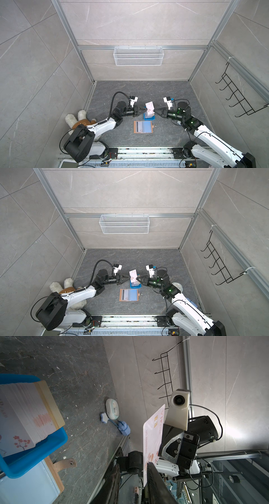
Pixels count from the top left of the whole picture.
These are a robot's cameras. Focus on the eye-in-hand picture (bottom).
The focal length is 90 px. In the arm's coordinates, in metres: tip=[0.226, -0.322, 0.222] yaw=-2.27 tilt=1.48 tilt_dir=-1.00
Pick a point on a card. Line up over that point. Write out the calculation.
Card: at (152, 437)
Where the gripper would land: (2, 485)
Gap right in the image ≈ -0.006 m (measured parallel to the ground, though from here the point appears right of the landing spot)
Gap up in the image ≈ 0.026 m
Image right, in the arm's axes = (cos(yaw), sin(yaw)) = (cos(-2.27), sin(-2.27)) = (-0.644, -0.765)
Image up, in the arm's axes = (-sin(yaw), cos(yaw)) = (0.765, -0.644)
Move = gap right * image right + gap up * image up = -0.006 * (-0.644, -0.765) + 0.026 * (0.765, -0.644) = (0.024, -0.012) m
New position = tip + move = (0.226, -0.322) + (0.024, -0.012) = (0.250, -0.334) m
Length of the move = sqrt(0.024^2 + (-0.012)^2) = 0.027 m
Already lined up (within 0.02 m)? 0.027 >= 0.02, so no
